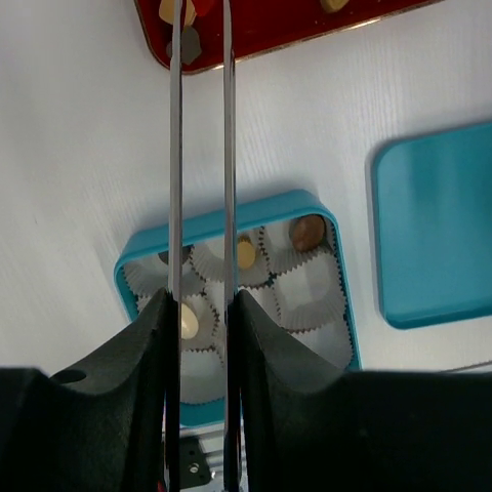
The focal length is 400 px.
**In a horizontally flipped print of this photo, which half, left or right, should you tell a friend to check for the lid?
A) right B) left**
B

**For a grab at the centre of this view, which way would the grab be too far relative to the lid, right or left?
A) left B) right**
A

